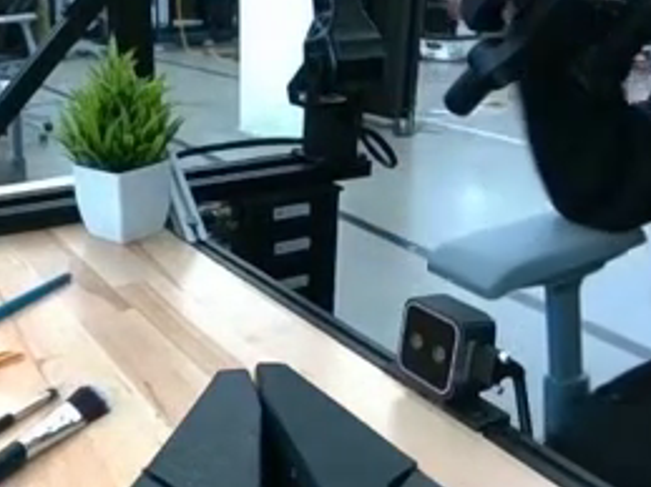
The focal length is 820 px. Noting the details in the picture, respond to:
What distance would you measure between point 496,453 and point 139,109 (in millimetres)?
413

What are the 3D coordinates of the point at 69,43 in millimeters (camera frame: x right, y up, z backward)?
(-232, 181, -712)

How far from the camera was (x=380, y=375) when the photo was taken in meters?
0.503

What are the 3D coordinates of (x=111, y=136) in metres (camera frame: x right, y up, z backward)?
(-0.183, 0.092, -0.679)

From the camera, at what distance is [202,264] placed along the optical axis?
67.4 cm

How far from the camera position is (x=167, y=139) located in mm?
708

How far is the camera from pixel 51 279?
0.613 metres

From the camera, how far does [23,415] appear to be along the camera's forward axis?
1.424ft

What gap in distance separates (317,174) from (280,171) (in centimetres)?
5.0

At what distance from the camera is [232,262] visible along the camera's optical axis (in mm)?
676

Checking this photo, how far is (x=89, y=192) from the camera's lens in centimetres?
70.9

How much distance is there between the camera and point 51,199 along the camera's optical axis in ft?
2.575

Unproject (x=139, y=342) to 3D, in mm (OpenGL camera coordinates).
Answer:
(-125, -66, -531)

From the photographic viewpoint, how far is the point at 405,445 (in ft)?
1.419

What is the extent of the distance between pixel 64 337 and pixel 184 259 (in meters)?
0.164

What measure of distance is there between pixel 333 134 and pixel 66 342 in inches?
17.96
